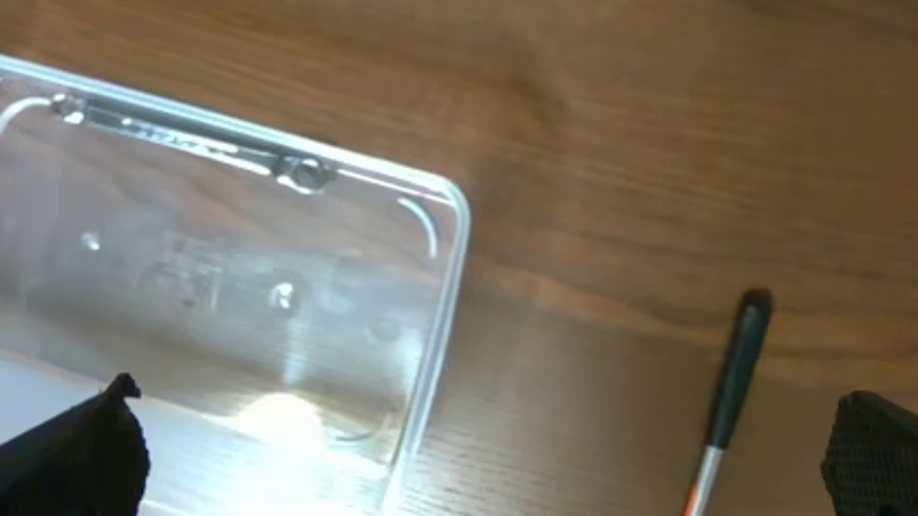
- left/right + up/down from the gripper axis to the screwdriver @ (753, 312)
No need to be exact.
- right 15 centimeters, down 15 centimeters
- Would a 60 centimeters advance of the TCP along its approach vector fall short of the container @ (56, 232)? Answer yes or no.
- no
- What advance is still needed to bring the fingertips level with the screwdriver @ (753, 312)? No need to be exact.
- 25 centimeters
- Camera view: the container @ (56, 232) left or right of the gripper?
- left
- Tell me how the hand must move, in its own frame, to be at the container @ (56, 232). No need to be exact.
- left 25 centimeters, down 13 centimeters, forward 30 centimeters
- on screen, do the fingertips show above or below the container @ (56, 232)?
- below
